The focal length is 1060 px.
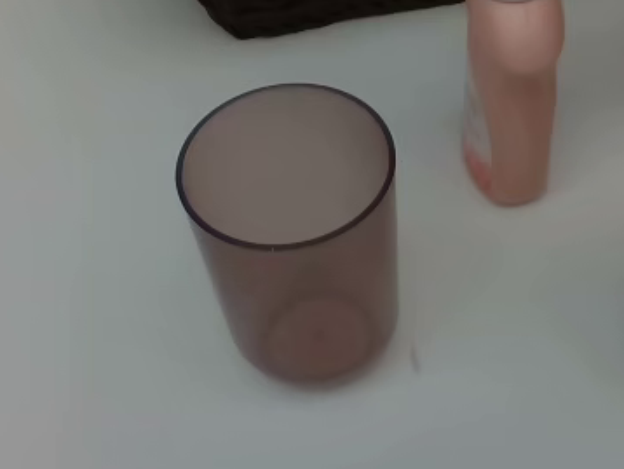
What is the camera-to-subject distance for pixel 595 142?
47.6 centimetres

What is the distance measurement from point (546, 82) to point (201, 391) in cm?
17.6

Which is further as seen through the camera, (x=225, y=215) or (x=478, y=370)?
(x=478, y=370)

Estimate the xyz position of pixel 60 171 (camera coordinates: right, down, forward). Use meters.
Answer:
(-0.114, -0.028, 0.482)

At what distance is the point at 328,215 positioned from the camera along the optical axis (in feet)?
1.300

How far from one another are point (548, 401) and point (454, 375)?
3.7cm

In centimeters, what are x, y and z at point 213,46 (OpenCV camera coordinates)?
(-4.8, -9.3, 52.6)

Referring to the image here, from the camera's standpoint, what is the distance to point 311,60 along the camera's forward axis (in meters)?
0.517

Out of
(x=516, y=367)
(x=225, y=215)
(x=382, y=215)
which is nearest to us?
(x=382, y=215)

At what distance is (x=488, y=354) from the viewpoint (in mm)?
414

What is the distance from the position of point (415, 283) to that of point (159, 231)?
0.113 meters

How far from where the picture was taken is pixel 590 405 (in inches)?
15.68

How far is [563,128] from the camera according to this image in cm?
48.2

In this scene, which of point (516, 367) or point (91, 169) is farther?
point (91, 169)

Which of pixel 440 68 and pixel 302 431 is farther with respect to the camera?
pixel 440 68

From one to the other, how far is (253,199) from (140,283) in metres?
0.084

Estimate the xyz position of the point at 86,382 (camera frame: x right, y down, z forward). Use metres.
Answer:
(-0.089, 0.058, 0.416)

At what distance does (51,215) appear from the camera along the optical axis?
0.467 metres

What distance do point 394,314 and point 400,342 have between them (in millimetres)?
18

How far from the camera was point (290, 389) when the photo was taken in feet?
1.343

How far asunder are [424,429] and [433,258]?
7.9cm

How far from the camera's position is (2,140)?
49.5cm

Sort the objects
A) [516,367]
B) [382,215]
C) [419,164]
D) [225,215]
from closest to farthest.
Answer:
[382,215], [225,215], [516,367], [419,164]
